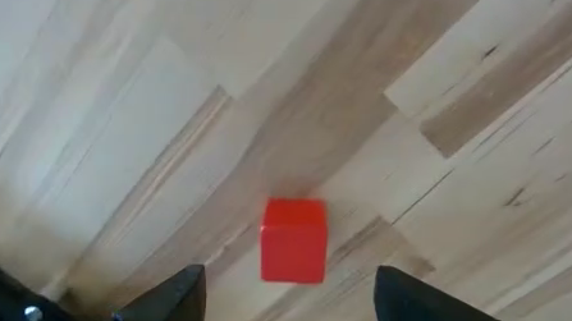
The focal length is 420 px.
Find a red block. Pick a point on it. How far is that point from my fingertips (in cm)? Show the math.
Where the fingertips would meet: at (298, 287), depth: about 11.0 cm
Red block: at (294, 241), depth: about 18.0 cm
Ahead = object depth - fingertip depth = 18.0 - 11.0 = 7.0 cm
Right of the fingertips: about 0.5 cm
Down from the fingertips: about -0.8 cm
Distance = sqrt(ahead^2 + right^2 + down^2) = sqrt(7.0^2 + 0.5^2 + (-0.8)^2) = 7.1 cm
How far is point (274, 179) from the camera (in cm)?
19.5
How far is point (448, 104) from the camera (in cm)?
17.0
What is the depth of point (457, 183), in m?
0.185
